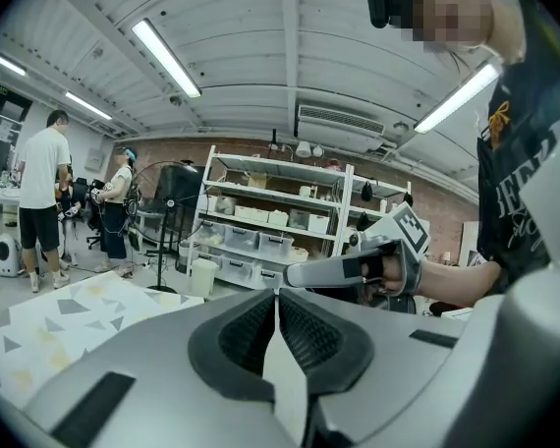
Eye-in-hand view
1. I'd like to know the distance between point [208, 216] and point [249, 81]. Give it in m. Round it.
2.1
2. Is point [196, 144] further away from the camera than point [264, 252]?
yep
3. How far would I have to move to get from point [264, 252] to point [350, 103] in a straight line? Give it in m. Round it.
2.4
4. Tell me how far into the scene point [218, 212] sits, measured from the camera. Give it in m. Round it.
2.0
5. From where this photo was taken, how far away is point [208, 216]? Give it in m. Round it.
2.1
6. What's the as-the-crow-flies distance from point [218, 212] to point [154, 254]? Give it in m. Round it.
1.6
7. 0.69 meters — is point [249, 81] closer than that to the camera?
nope
